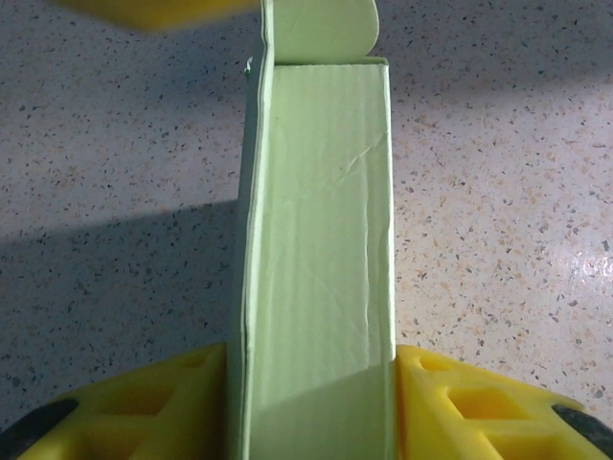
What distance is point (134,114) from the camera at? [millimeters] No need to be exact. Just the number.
233
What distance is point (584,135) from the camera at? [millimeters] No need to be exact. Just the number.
197
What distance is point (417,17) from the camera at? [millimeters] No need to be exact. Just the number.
232
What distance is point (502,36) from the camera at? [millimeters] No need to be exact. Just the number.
221
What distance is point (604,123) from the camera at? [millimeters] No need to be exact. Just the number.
198
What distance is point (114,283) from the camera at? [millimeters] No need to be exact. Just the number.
201
